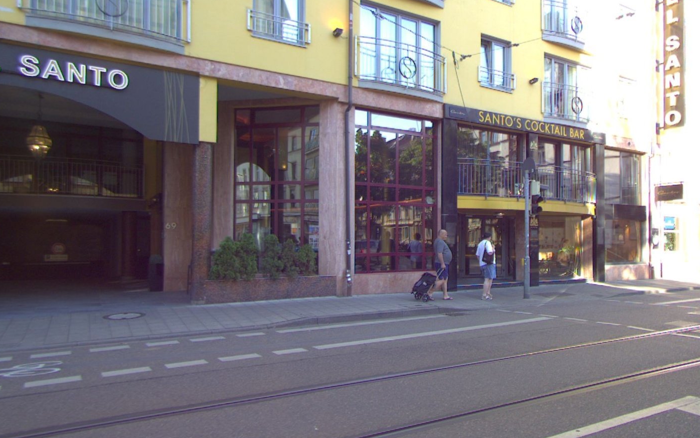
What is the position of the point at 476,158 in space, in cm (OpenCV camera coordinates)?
(404, -185, 1550)

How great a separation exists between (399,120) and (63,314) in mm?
11138

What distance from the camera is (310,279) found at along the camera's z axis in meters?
12.5

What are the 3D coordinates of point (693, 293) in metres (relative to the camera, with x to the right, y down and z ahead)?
(9.76, 2.02, 13.22)

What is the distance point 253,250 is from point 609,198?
14.2 meters

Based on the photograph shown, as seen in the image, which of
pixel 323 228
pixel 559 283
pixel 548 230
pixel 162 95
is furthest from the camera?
pixel 548 230

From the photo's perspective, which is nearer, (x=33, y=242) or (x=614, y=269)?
(x=614, y=269)

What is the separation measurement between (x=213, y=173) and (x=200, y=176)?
2.32 m

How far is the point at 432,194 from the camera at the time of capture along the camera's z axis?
14585 mm

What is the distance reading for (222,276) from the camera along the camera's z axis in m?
11.5

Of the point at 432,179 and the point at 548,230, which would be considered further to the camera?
the point at 548,230

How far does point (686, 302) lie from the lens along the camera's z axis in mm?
11315

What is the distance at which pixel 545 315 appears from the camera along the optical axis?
375 inches

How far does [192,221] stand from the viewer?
37.2ft

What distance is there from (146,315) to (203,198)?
2913 mm

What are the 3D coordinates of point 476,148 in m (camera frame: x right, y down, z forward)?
(4.05, -2.15, 15.54)

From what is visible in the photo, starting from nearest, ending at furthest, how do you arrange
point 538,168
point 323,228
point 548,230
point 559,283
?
point 323,228 < point 559,283 < point 538,168 < point 548,230

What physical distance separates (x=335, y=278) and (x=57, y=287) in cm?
758

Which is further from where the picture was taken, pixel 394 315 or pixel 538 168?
pixel 538 168

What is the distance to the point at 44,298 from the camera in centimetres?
1134

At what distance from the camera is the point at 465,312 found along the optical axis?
33.4 ft

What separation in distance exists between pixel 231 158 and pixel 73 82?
14.4ft

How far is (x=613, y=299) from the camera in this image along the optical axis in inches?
479
